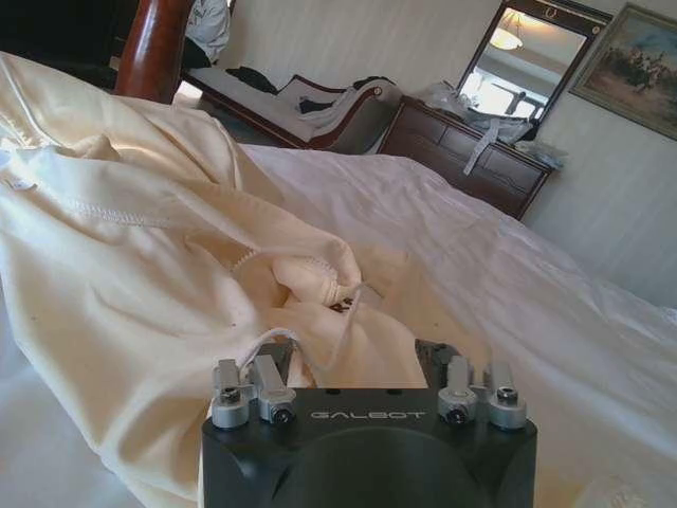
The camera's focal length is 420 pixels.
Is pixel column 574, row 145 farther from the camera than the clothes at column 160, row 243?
yes

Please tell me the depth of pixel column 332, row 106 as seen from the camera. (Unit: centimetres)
The camera is 308.4 cm from pixel column 332, row 106.

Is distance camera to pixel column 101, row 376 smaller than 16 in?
yes

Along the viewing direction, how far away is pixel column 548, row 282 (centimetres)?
90.2 cm from the camera.

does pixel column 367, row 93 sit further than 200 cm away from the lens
yes

